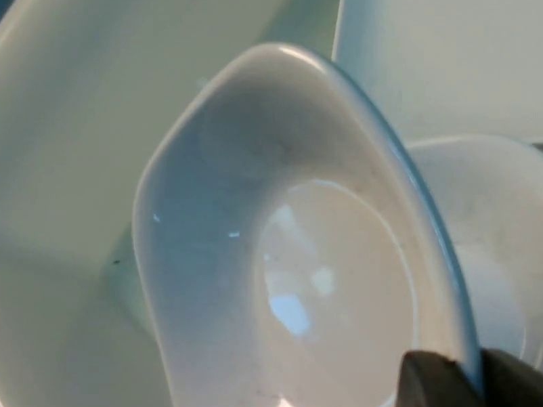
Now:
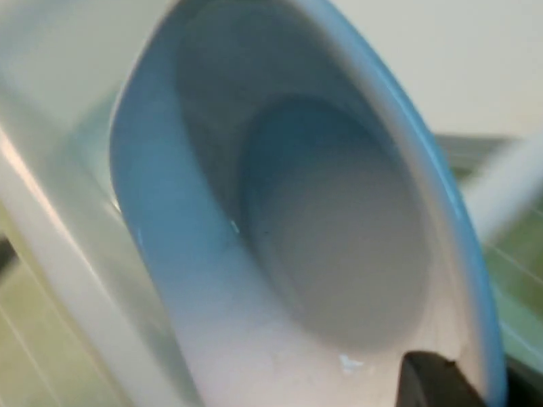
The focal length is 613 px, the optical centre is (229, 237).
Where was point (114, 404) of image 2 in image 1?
out of view
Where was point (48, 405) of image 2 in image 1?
out of view
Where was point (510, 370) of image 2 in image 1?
on the gripper
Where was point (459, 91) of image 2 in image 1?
out of view
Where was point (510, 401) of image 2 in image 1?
on the gripper
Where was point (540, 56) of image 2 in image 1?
out of view
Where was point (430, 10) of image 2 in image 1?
out of view
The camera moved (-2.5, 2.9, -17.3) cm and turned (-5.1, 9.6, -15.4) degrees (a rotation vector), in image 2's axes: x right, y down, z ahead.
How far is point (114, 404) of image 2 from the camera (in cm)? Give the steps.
In image 1: out of view, so can't triangulate
Depth by eye ≈ 44.0 cm
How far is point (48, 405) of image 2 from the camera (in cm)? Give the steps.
In image 1: out of view, so can't triangulate
Depth by eye ≈ 45.8 cm
